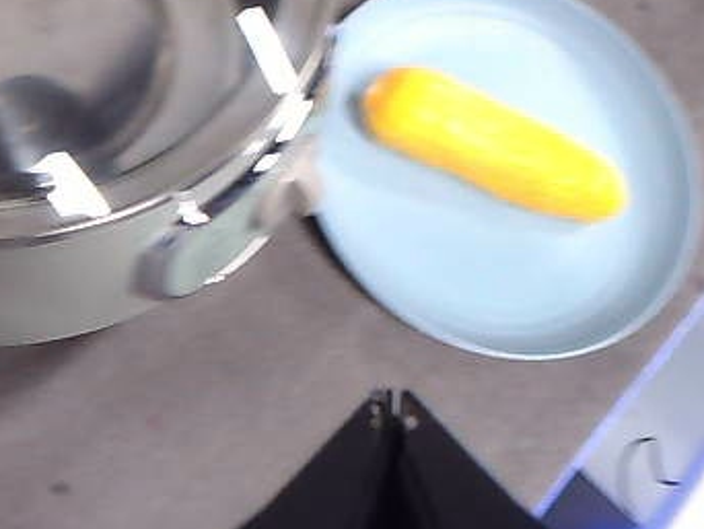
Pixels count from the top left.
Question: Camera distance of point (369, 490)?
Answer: 103 millimetres.

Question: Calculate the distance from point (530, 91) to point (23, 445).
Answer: Straight line: 286 millimetres.

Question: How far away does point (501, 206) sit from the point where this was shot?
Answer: That's 447 millimetres.

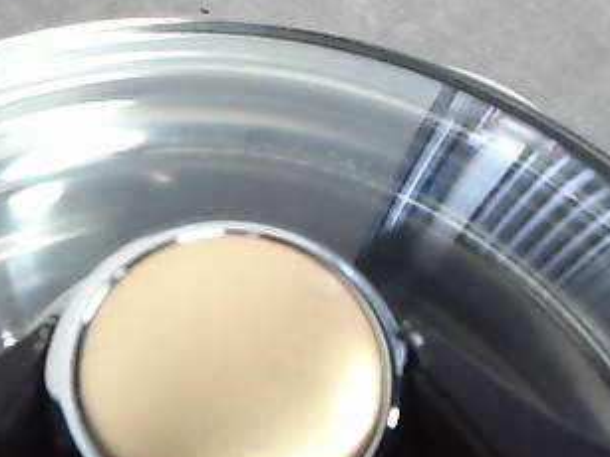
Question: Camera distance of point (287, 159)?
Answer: 182 millimetres.

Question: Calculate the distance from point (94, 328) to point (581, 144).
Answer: Straight line: 114 millimetres.

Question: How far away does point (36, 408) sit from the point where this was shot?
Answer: That's 105 millimetres.

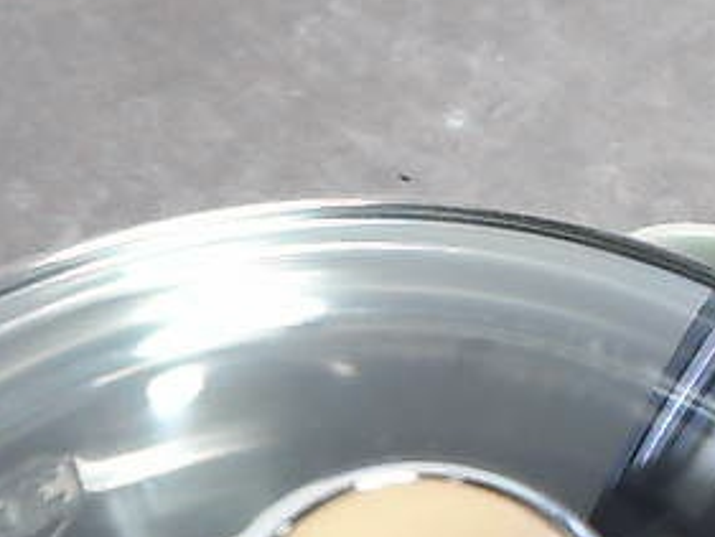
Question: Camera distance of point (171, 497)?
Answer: 180 millimetres.

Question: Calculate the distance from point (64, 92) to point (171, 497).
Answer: Straight line: 317 millimetres.

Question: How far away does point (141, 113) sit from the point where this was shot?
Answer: That's 461 millimetres.

